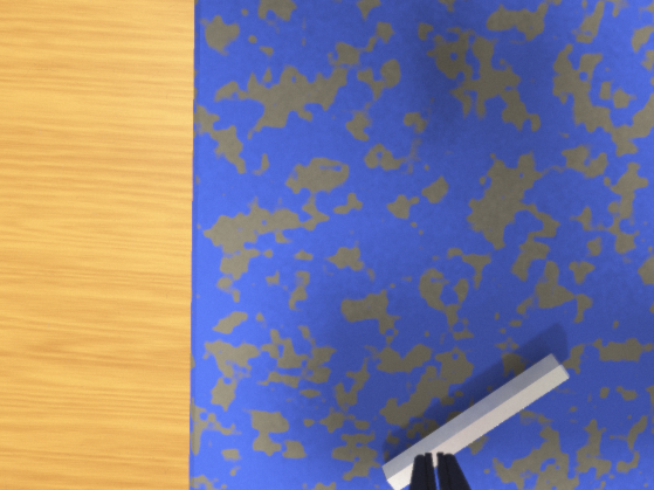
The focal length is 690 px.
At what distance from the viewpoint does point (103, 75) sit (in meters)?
0.843

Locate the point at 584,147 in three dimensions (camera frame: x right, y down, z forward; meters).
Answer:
(0.069, -0.026, 0.178)

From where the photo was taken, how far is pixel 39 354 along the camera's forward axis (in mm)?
927

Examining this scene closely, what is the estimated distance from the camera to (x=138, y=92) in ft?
2.773

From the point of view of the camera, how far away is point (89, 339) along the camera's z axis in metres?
0.919

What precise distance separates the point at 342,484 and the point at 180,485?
827 mm

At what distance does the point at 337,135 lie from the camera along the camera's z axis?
18.1 centimetres

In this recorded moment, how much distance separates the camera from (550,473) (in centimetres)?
20.0

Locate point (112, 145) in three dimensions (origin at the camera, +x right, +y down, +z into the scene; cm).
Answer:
(-25.8, -12.1, 86.1)

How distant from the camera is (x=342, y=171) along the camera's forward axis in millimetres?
183

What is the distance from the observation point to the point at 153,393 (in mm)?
932

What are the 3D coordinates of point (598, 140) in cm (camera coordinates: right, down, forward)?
(7.2, -2.8, 17.7)

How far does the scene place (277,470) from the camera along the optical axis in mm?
203

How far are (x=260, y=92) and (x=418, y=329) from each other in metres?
0.077

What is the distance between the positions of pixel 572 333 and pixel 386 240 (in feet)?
0.196
